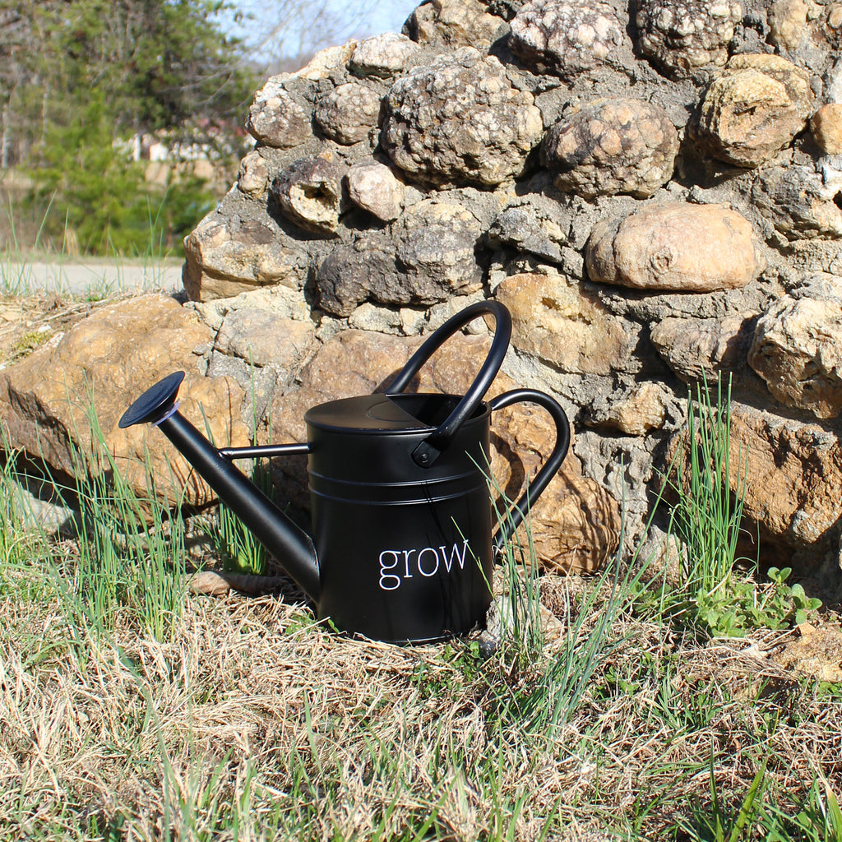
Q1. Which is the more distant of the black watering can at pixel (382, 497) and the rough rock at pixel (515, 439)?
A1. The rough rock

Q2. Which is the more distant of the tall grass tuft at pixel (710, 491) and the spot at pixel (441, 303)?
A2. The spot at pixel (441, 303)

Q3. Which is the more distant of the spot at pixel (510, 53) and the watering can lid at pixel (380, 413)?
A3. The spot at pixel (510, 53)

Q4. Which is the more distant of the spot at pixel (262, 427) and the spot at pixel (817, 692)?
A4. The spot at pixel (262, 427)

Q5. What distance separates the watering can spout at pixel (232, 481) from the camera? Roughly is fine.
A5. 38 inches

